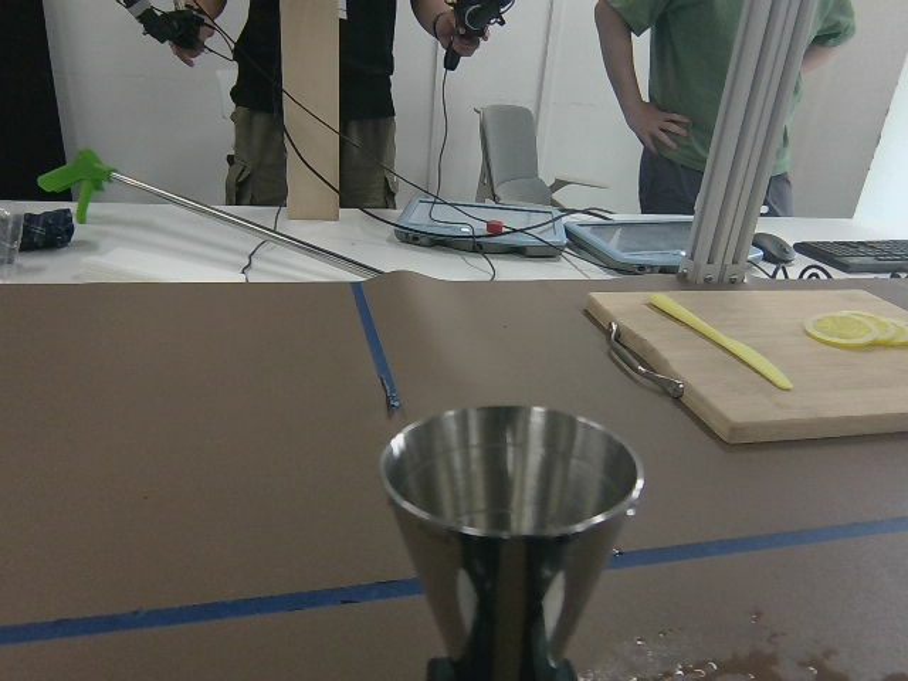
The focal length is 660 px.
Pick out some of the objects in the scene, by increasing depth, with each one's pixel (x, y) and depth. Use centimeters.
- wooden cutting board: [836, 392]; 48.4 cm
- yellow plastic knife: [744, 352]; 52.4 cm
- lemon slice: [840, 329]; 57.8 cm
- lemon slice: [886, 328]; 58.0 cm
- green grabber tool: [87, 170]; 105.1 cm
- black computer mouse: [776, 251]; 120.6 cm
- black computer keyboard: [857, 256]; 124.2 cm
- gray office chair: [510, 168]; 221.9 cm

